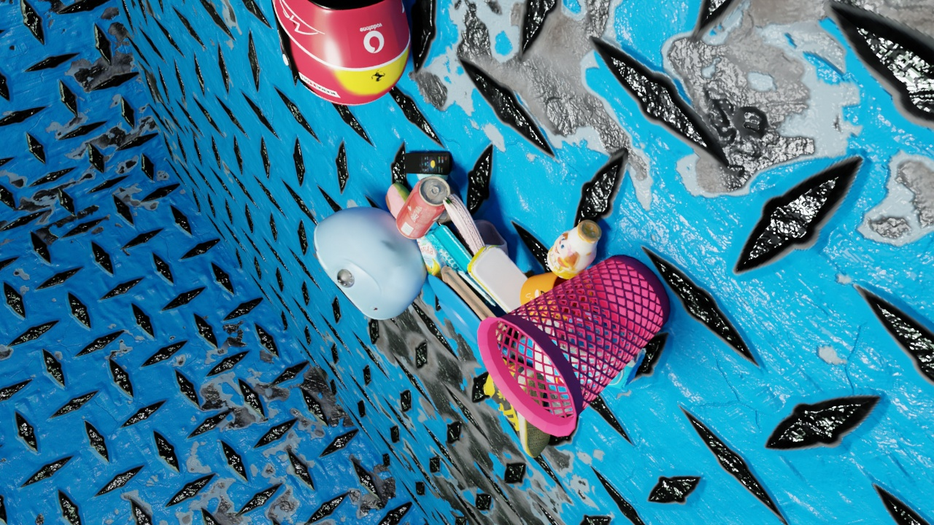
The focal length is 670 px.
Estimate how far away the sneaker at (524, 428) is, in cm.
140.1
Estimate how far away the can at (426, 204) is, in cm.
121.0
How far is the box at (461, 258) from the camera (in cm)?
125.7
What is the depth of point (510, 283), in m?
1.107
